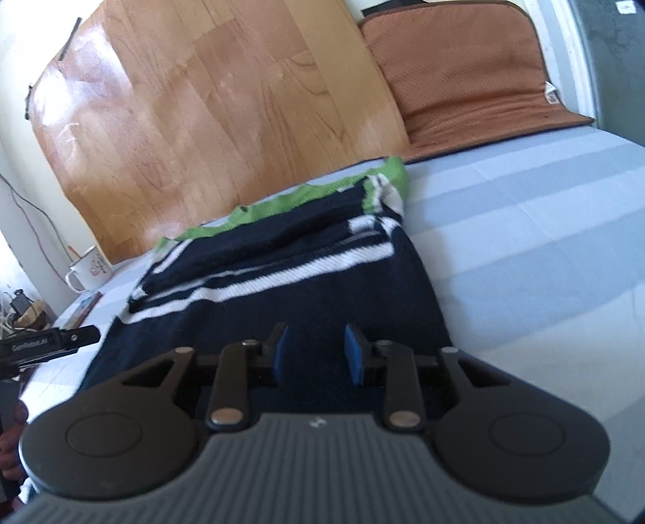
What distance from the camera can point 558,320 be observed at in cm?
11.8

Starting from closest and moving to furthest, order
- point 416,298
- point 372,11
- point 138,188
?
point 416,298
point 372,11
point 138,188

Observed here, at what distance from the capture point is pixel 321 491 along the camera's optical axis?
0.126 feet

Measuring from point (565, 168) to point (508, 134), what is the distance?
0.11 metres

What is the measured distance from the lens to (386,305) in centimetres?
15.8

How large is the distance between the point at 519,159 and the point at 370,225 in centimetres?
18.9

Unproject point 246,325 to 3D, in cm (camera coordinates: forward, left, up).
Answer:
(19.0, 4.9, -3.8)

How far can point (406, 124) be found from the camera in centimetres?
40.9

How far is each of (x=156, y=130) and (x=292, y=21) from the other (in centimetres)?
27.5

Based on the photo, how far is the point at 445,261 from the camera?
190mm

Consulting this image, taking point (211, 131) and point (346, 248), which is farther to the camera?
point (211, 131)

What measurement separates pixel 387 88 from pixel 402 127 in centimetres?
6.0

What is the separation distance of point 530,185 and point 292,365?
241 millimetres

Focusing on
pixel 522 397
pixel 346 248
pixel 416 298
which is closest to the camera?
pixel 522 397

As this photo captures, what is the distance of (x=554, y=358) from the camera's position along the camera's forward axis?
105mm

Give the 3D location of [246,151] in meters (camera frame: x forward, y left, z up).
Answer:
(0.423, 0.115, 0.176)

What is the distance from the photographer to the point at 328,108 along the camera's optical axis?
1.246ft

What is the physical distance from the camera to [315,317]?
0.558 feet

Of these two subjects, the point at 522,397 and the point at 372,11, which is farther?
the point at 372,11

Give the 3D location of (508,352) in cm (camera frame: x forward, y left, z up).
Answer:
(12.2, -9.1, -4.2)

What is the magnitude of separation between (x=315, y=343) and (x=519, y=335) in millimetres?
107

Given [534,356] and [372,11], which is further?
[372,11]

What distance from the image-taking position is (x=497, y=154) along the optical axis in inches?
10.92
